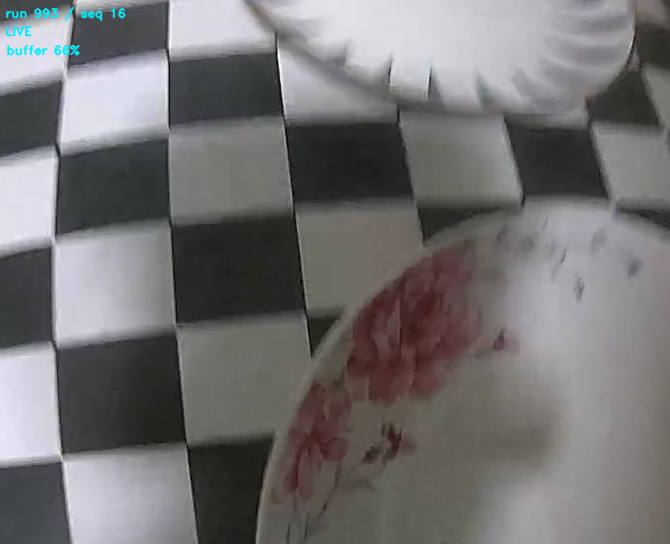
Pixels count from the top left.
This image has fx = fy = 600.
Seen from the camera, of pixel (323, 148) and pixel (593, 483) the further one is pixel (323, 148).
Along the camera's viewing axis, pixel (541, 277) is 18.7 cm out.
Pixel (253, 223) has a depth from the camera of 21.9 cm.
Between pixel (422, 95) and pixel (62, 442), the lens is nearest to pixel (62, 442).
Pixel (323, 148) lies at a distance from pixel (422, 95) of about 5.0 cm.
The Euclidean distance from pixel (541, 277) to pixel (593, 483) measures 7.6 cm.
